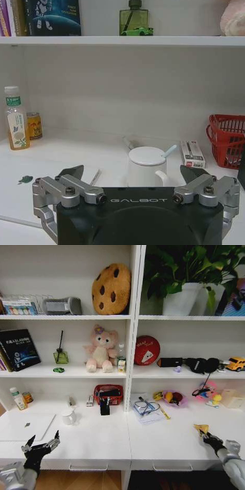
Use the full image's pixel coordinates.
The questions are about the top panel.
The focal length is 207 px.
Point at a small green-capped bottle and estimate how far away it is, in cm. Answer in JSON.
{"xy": [134, 20], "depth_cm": 63.5}
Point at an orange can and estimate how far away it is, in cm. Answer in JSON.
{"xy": [34, 125], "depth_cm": 72.7}
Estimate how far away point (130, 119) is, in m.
0.778
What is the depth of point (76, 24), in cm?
69.0
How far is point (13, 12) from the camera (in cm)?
55.8
